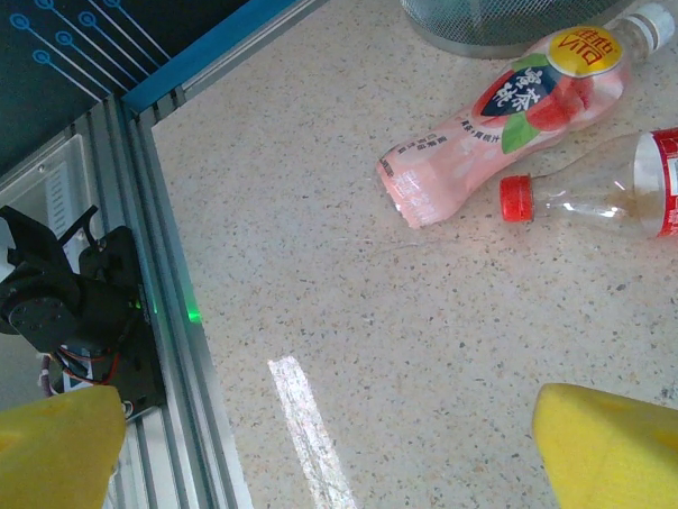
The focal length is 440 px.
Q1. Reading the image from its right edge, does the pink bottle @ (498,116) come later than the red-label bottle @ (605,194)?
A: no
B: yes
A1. B: yes

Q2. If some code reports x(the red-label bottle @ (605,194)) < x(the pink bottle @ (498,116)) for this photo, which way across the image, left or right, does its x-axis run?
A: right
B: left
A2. B: left

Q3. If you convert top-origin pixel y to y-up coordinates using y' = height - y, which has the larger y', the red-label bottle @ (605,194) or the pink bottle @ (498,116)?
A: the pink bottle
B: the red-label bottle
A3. A: the pink bottle

